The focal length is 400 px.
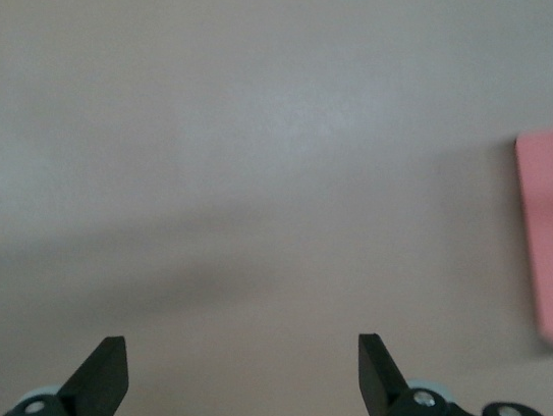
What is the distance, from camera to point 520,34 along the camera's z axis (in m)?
0.540

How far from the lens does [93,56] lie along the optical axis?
51.6 cm

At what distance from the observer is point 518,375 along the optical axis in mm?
601

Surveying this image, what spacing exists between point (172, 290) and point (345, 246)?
25.3 centimetres

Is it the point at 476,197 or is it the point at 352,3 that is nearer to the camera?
the point at 352,3

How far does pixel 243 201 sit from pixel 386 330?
281 mm

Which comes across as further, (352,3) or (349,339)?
(349,339)

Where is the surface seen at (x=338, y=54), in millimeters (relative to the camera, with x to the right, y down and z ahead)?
(85, -209, 532)

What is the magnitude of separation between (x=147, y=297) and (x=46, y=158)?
23.6 cm

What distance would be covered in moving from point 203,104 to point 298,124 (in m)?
0.133

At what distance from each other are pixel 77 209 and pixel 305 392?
16.43 inches

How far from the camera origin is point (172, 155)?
537mm

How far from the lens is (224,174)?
0.543 m

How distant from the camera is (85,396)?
11.6 cm

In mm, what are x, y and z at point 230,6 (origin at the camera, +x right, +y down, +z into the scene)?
(-61, -270, 517)

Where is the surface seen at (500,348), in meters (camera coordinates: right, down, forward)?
(0.334, 0.208, 0.594)

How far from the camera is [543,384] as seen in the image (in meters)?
0.604

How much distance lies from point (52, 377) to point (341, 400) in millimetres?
421

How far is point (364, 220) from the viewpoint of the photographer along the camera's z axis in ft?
1.838

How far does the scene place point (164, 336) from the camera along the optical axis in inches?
22.26
